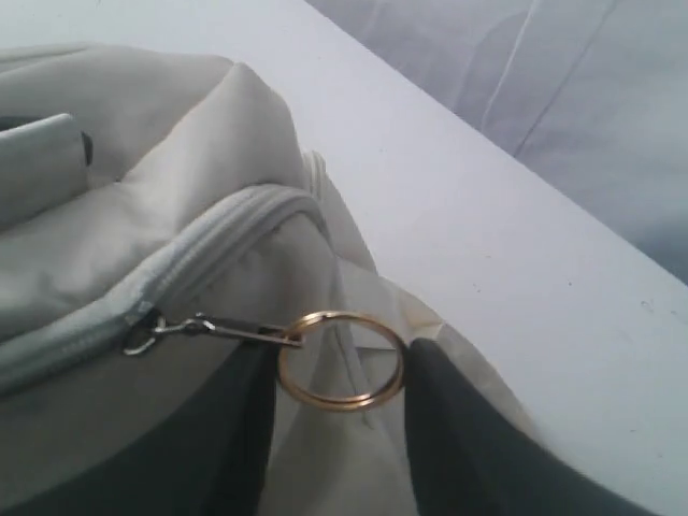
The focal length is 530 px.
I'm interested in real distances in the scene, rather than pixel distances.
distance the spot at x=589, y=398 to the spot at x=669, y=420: 4.8 cm.
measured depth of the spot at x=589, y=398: 32.1 cm.
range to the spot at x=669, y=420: 31.9 cm.
